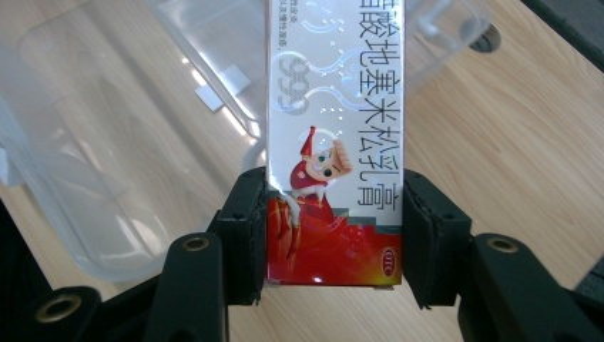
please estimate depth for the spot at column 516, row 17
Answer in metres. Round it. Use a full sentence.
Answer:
The spot at column 516, row 17 is at a depth of 0.38m.
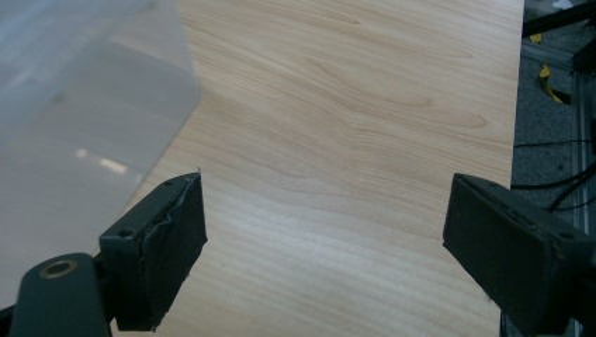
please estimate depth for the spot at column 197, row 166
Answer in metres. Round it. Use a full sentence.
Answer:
The spot at column 197, row 166 is at a depth of 0.20m.
